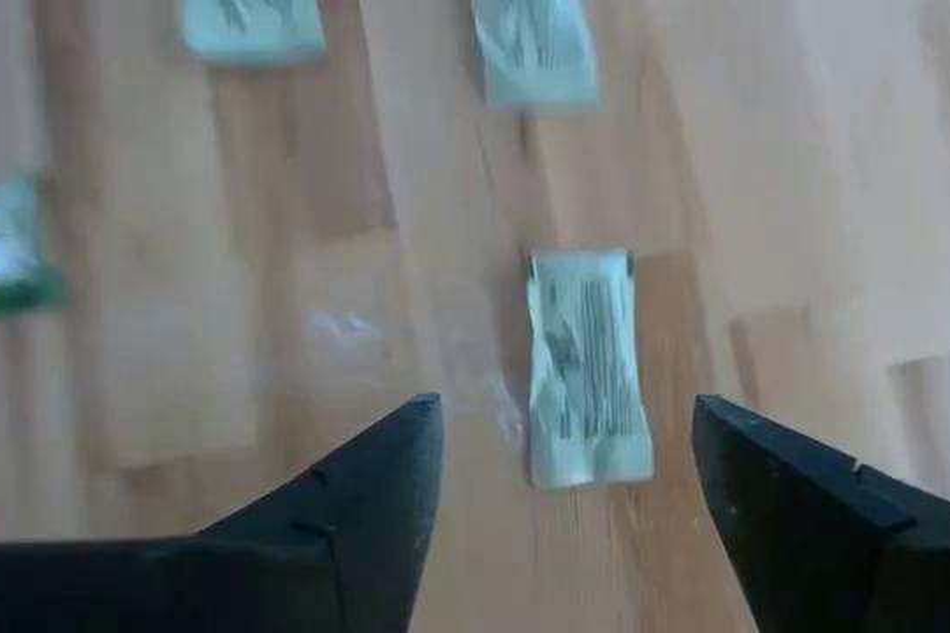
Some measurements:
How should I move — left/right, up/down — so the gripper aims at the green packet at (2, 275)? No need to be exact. Left: 0.14 metres, then up: 0.02 metres.
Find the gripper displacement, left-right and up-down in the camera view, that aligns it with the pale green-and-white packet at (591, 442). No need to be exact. Right: 0.01 metres, then down: 0.03 metres.
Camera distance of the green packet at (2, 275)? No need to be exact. 0.14 metres.
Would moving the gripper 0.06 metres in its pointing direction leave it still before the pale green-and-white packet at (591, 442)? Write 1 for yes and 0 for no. 0
